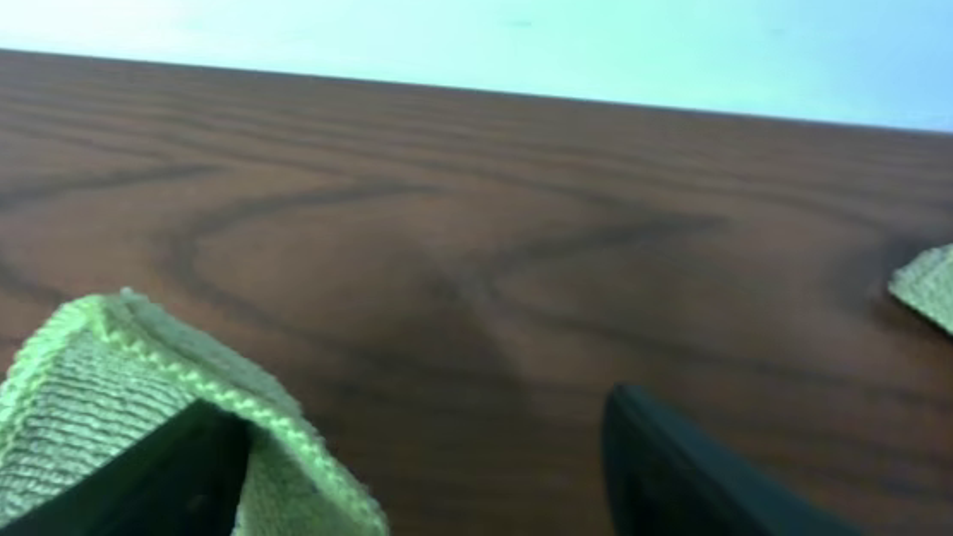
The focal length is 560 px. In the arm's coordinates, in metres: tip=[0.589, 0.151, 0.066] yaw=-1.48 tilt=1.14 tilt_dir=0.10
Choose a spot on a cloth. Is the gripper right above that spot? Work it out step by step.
Cloth: at (929, 286)
Where the gripper would land: (420, 526)
Error right in the image ≈ 0.164 m
Error up in the image ≈ 0.066 m
Image right, in the arm's axes = (cos(yaw), sin(yaw)) = (cos(-1.48), sin(-1.48)) = (0.091, -0.996)
Image up, in the arm's axes = (-sin(yaw), cos(yaw)) = (0.996, 0.091)
Move = error right · image right + error up · image up = 0.164 · (0.091, -0.996) + 0.066 · (0.996, 0.091) = (0.081, -0.157) m
New position = tip + move = (0.589, 0.151) + (0.081, -0.157) = (0.670, -0.006) m
Distance to move = √(0.081² + (-0.157)²) = 0.177 m
Lined up (within 0.02 m)? 0.177 ≥ 0.02, so no
